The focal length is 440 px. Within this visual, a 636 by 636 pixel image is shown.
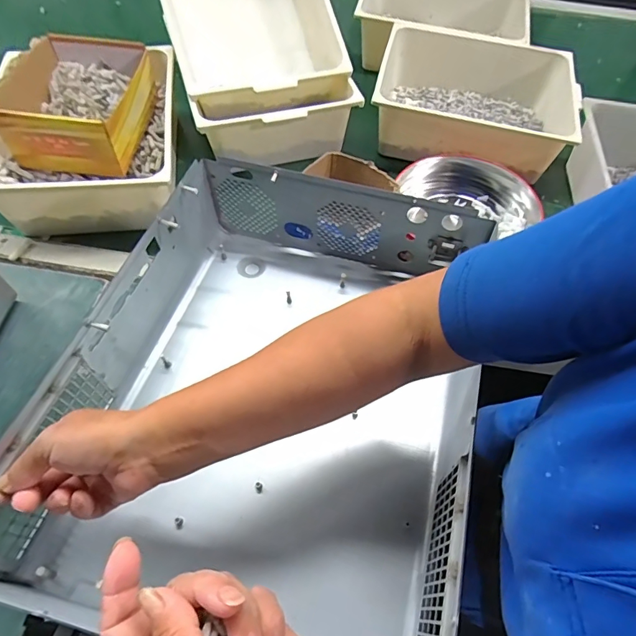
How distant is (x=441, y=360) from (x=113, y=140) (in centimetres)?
62.1

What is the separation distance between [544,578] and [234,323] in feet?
1.243

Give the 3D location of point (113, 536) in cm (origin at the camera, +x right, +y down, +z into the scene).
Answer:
(-17.4, 18.7, 37.1)

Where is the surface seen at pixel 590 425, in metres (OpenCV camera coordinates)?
(0.134, 0.053, 0.203)

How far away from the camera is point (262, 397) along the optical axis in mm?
279

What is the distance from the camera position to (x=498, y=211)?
0.765m

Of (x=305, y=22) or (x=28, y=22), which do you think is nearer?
(x=305, y=22)

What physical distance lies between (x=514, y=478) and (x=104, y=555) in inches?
13.20

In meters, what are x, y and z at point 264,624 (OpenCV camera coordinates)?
(-0.028, 0.161, 0.220)

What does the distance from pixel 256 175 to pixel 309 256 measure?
115 mm

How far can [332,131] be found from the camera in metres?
0.792

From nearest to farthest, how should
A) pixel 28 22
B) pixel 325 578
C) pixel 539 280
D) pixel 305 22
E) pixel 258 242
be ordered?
pixel 539 280 → pixel 325 578 → pixel 258 242 → pixel 305 22 → pixel 28 22

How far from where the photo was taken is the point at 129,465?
277 millimetres

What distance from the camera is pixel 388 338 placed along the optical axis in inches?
10.94

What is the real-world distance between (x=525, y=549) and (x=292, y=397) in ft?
0.521

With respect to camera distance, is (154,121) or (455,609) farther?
(154,121)

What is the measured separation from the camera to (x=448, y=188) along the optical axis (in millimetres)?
784

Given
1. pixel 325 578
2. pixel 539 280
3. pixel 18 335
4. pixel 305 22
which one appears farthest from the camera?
pixel 305 22

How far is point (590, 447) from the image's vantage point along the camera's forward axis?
0.198 meters

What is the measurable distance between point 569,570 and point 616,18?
1483 mm

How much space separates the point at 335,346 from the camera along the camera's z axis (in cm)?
27.7

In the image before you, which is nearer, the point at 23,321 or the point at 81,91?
the point at 23,321

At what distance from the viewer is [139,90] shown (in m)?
0.795
